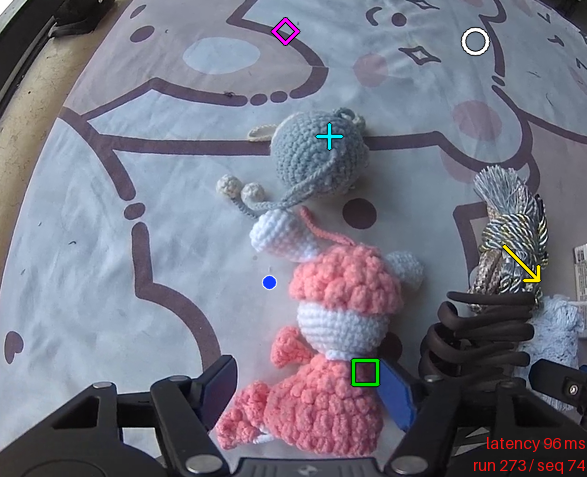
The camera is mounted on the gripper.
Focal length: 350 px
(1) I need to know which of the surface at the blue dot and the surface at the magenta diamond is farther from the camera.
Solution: The surface at the magenta diamond, it's more distant.
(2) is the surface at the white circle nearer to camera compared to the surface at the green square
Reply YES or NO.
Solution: NO.
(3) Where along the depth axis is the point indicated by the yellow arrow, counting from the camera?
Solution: Its depth is about 181 mm.
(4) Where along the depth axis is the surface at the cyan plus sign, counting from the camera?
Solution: Approximately 173 mm.
